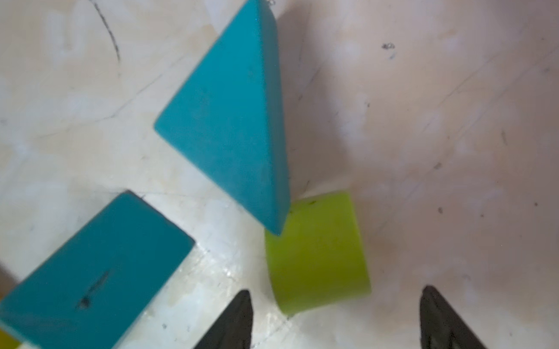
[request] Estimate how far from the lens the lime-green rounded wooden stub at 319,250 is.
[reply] 9.1cm
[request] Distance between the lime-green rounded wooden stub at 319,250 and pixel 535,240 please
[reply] 8.6cm
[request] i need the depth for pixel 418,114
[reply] 9.4cm
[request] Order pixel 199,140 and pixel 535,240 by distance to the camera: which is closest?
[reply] pixel 199,140
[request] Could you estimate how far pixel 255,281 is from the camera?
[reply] 11.3cm
